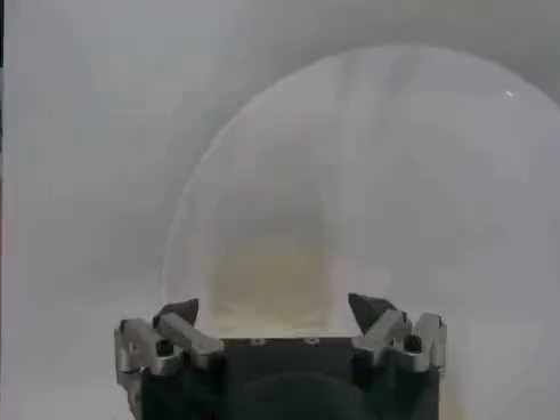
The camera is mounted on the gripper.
The distance from the camera to the spot at pixel (x=273, y=239) is 0.26 metres.
The real-world distance between the spot at pixel (x=414, y=46) and the spot at pixel (x=173, y=64) is approximately 0.16 metres.
A straight line from the spot at pixel (x=356, y=30) to the spot at pixel (x=359, y=177) would be 0.10 metres long.
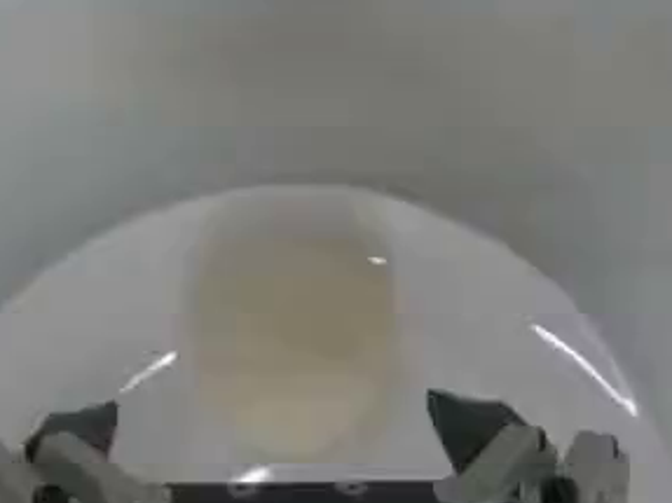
The distance from the camera to the spot at pixel (x=581, y=410) is 0.33 metres.
The real-world distance between the spot at pixel (x=258, y=284) and the spot at pixel (x=181, y=300) is approximately 0.03 metres.
A straight line from the spot at pixel (x=661, y=469) to the spot at pixel (x=357, y=431) would be 0.13 metres long.
